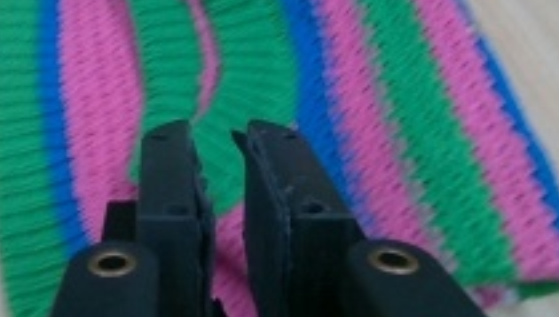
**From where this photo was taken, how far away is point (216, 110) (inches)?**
6.6 in

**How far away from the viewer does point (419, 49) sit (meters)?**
0.187 m

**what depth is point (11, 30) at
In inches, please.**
6.9 in

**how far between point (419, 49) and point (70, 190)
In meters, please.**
0.113 m

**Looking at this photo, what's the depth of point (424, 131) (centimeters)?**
17.6 cm

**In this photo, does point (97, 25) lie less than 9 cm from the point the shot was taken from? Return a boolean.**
False

